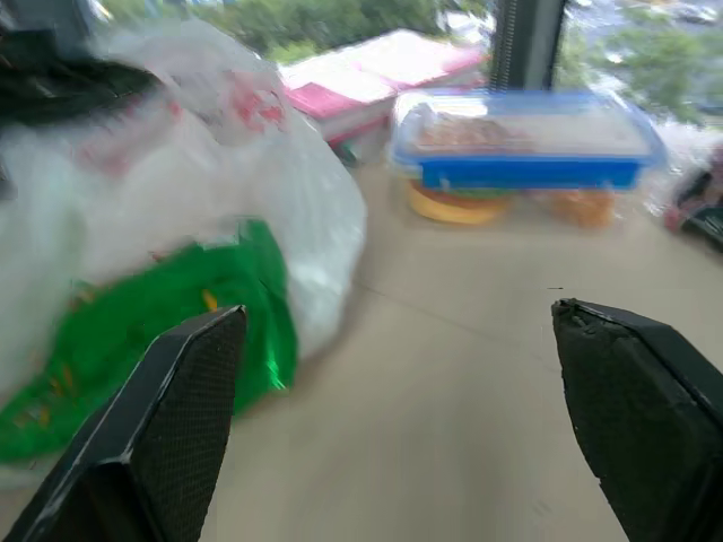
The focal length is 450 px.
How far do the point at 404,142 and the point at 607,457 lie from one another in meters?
0.288

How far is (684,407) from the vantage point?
6.0 cm

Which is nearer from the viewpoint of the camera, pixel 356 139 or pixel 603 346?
pixel 603 346

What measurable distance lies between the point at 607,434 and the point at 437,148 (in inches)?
11.05

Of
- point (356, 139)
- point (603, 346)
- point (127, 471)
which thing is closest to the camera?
point (127, 471)

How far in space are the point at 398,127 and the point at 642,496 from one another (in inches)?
12.64

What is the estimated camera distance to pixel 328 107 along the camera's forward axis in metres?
0.422

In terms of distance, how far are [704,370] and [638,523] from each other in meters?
0.026

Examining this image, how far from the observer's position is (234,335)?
0.305 ft

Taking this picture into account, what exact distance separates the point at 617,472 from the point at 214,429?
6.9cm

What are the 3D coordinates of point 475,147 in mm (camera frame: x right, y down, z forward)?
(88, -91, 329)

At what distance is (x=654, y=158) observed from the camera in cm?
30.8

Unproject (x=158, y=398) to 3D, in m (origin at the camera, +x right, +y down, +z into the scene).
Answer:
(-0.028, 0.018, 0.062)

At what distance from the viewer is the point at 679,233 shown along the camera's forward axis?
334 mm

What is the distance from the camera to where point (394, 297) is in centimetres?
29.6

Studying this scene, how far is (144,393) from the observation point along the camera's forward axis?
63 millimetres

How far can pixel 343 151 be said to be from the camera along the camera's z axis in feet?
1.544

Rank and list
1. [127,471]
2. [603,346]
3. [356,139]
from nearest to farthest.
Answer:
[127,471] → [603,346] → [356,139]

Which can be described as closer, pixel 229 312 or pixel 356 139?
pixel 229 312

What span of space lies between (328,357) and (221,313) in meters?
0.166

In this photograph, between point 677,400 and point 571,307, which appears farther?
point 571,307

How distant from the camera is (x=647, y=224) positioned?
1.129 ft

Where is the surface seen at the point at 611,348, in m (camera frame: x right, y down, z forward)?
(0.044, 0.013, 0.076)
